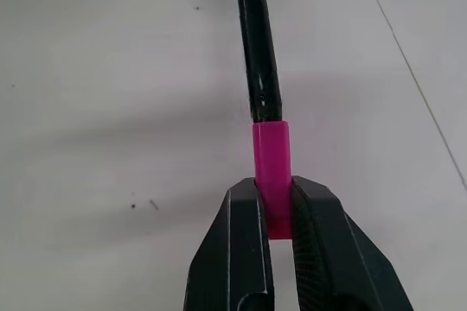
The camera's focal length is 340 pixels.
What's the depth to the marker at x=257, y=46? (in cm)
9.4 centimetres.
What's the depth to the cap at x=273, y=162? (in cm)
9.1 centimetres.
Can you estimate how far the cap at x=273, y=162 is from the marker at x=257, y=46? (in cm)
3.3 centimetres.
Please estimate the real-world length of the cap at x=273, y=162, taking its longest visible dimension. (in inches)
1.2 inches.
